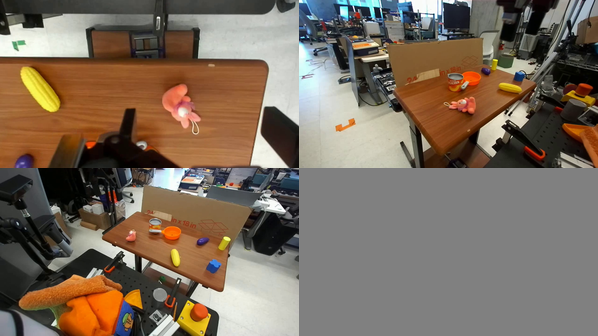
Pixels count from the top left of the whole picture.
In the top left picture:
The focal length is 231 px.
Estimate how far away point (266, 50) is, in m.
1.15
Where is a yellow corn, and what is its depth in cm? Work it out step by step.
Position in the image: (40, 88)
Endpoints: (21, 68), (58, 110)
Size in the image = sqrt((58 - 21)**2 + (110 - 68)**2) = 56 px
Physical size ~ 9.7 cm
Depth = focal length * physical size / size in the image = 231 * 9.7 / 56 = 40.0 cm
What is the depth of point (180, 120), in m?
0.41
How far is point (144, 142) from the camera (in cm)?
46.3
